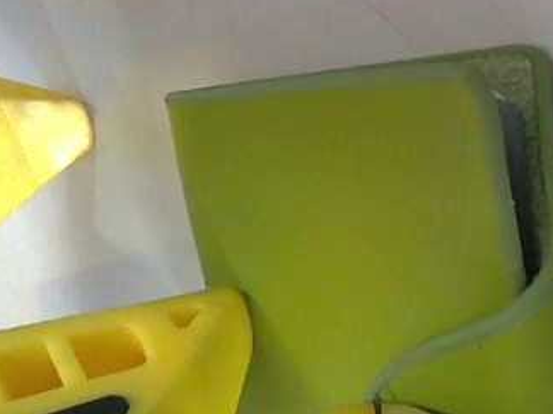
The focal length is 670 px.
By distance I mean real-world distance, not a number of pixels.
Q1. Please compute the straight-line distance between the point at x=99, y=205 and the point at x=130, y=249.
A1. roughly 1.9 cm

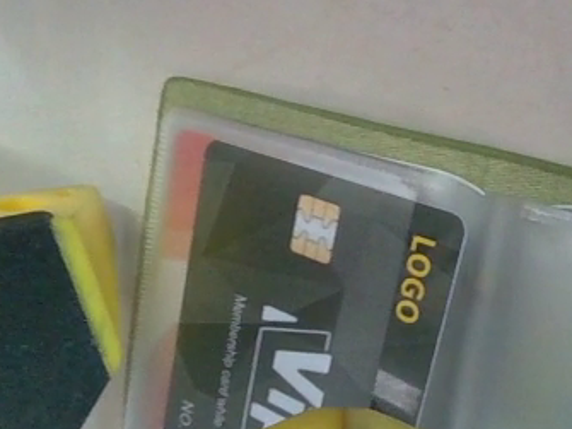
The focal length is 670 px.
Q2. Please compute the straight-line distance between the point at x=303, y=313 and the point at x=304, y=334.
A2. roughly 0.4 cm

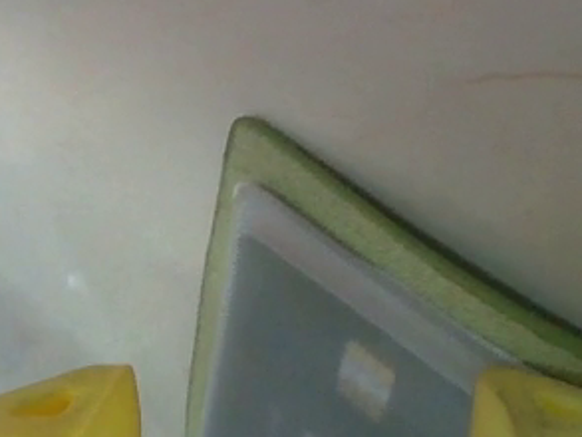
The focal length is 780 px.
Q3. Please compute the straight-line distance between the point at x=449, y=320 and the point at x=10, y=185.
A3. roughly 12.8 cm

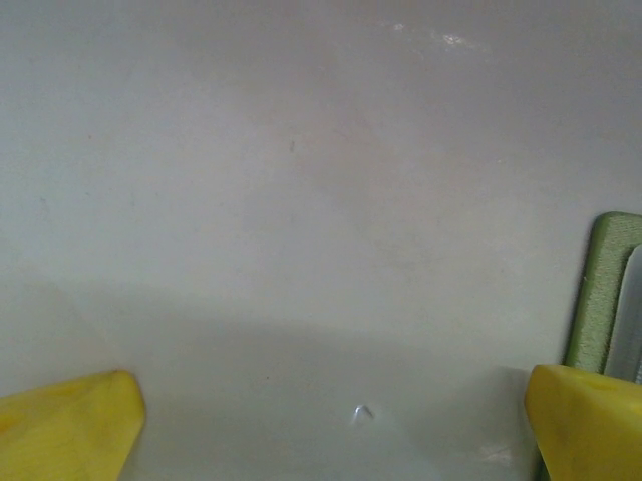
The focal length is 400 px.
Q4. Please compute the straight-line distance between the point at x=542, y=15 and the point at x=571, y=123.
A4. roughly 2.6 cm

